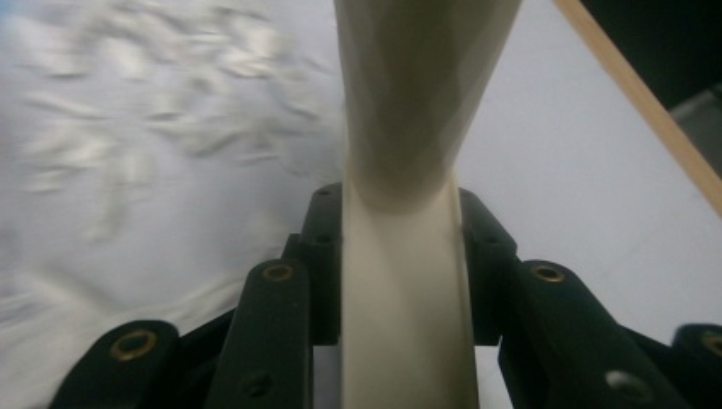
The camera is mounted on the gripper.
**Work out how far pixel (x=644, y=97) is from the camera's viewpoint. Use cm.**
34.6 centimetres

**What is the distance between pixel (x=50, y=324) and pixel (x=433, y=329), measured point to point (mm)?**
109 millimetres

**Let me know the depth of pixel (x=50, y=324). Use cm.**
10.6 centimetres

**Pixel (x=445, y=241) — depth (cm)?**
8.5 centimetres

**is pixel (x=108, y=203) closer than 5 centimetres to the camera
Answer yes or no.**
no

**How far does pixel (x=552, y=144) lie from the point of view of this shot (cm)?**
23.3 centimetres

